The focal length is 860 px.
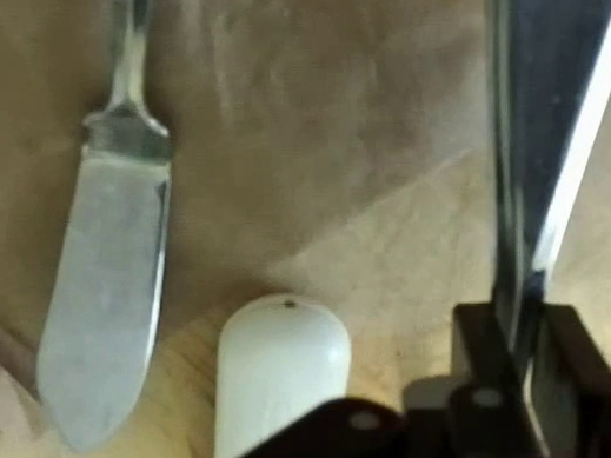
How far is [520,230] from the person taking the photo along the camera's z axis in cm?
14.9

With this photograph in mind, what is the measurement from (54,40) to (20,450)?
114mm

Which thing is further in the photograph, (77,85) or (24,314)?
(24,314)

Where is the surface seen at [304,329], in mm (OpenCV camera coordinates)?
(0, 21, 182)

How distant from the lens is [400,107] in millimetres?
164

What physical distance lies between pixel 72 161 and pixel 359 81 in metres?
0.058

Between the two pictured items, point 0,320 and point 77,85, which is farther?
point 0,320

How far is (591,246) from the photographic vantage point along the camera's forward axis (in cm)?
18.3

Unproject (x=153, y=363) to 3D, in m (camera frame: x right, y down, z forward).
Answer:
(-0.035, 0.032, 0.204)

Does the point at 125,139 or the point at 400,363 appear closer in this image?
the point at 125,139

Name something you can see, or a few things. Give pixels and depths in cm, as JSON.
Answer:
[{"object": "butter knife", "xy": [105, 283], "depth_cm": 18.1}]

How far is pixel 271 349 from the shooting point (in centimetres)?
18.1

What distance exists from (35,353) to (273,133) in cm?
8.1

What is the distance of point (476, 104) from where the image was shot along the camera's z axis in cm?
16.3

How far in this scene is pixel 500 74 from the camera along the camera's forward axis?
5.44 inches

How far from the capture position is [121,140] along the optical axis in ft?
0.545

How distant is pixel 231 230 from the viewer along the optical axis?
0.181m

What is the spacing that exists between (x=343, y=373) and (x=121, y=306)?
50 millimetres
